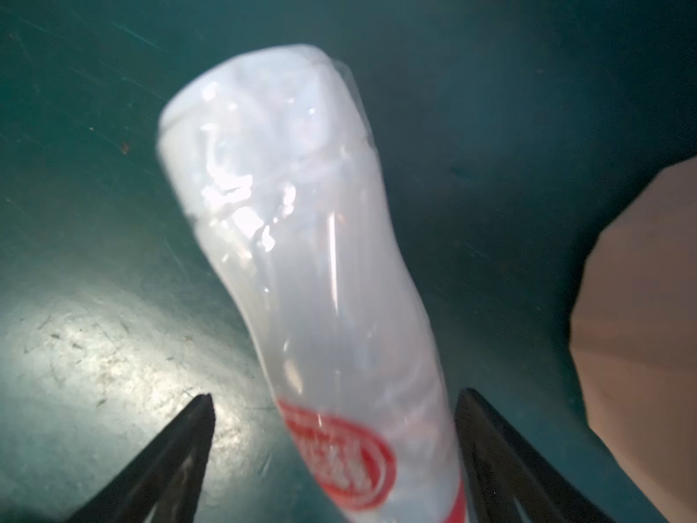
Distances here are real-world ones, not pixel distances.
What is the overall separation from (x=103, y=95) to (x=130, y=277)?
7.1 centimetres

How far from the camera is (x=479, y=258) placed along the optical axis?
13.5 centimetres

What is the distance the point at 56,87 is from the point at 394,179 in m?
0.144

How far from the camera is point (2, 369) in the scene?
0.118 m

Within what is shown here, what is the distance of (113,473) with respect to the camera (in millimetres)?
129

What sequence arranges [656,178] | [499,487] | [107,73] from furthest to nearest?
1. [656,178]
2. [107,73]
3. [499,487]

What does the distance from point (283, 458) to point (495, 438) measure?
9.7 centimetres

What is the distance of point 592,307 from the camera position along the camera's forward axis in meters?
0.126

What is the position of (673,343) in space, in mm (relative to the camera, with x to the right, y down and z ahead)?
(93, 22, 94)

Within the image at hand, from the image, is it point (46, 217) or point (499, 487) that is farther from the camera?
point (46, 217)

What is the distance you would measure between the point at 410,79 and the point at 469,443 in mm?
126

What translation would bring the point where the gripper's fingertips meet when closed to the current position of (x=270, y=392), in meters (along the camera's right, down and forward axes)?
(-0.027, 0.010, 0.035)

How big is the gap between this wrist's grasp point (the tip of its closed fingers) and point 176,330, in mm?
74

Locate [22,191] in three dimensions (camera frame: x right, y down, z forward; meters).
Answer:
(-0.135, -0.027, 0.110)

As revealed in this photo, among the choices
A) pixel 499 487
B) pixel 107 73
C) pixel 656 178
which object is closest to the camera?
pixel 499 487

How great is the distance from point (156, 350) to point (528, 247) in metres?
0.168

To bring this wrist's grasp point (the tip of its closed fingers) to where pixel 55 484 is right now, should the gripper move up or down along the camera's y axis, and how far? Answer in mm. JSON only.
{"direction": "down", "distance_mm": 48}

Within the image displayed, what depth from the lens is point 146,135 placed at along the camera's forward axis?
0.370 feet

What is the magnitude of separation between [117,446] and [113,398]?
0.021m

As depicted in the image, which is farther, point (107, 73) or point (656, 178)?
point (656, 178)

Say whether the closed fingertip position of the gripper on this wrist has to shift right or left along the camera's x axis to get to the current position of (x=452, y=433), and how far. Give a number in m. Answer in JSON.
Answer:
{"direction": "right", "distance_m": 0.046}

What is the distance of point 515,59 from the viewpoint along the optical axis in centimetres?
12.6

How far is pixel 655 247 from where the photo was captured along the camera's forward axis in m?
0.108

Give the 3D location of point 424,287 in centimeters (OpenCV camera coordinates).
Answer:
(3.3, 1.0, 13.4)

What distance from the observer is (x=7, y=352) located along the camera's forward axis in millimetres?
118

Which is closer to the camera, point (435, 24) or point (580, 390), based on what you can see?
point (435, 24)

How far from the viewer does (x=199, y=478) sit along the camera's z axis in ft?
0.285
